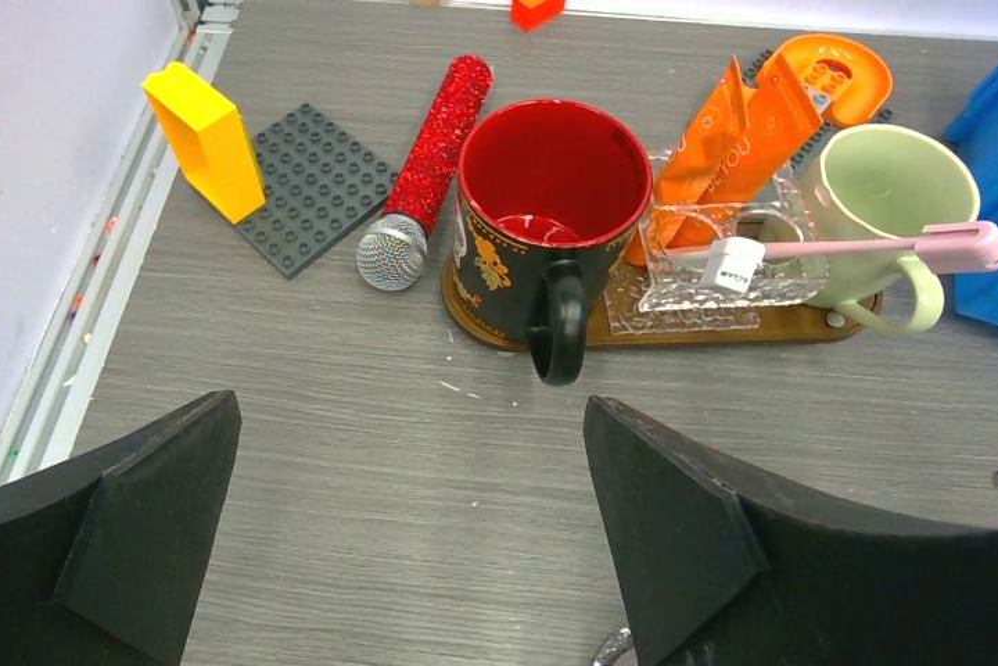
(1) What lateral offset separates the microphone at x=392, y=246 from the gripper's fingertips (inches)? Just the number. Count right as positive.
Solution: -0.6
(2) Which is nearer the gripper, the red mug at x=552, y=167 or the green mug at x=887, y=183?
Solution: red mug
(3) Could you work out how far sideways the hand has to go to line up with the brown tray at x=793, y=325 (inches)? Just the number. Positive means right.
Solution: +10.1
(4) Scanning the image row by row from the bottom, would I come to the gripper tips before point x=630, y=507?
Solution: no
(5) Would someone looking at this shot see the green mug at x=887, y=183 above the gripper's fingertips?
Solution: yes
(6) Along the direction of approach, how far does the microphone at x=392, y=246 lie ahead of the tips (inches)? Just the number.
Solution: 8.9
